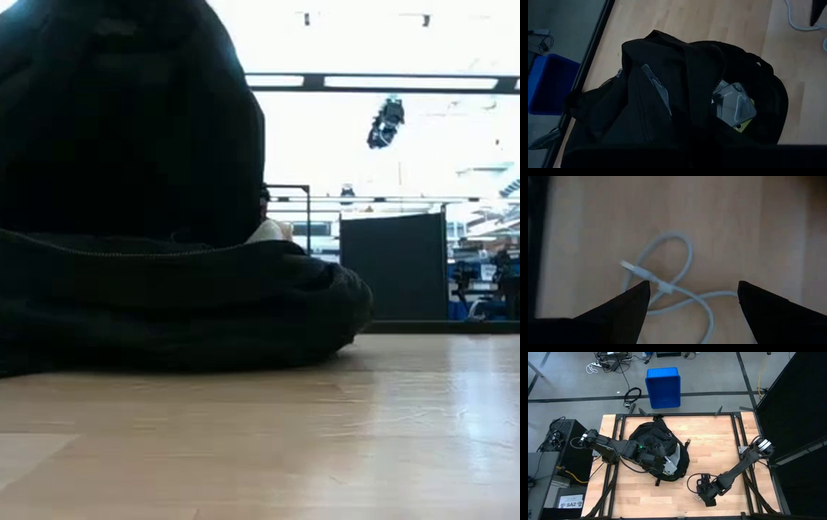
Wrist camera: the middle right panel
How far is the surface at (741, 221) away from the surface at (585, 294)?
a. 16.8 inches b. 6.7 inches c. 10.6 inches d. 4.2 inches
=> b. 6.7 inches
Which is nearest the camera out of the surface at (606, 309) and the surface at (585, 294)?
a. the surface at (606, 309) b. the surface at (585, 294)
=> a. the surface at (606, 309)
Looking at this photo, what's the depth of the surface at (664, 326)?
a. 11.1 inches b. 5.9 inches
=> b. 5.9 inches
From the camera's point of view, is the surface at (641, 199) more than 10 inches away?
a. Yes b. No
=> b. No
If I'm looking through this camera, how far away is the surface at (741, 221)?
a. 15.6 inches b. 5.8 inches c. 9.5 inches
=> b. 5.8 inches
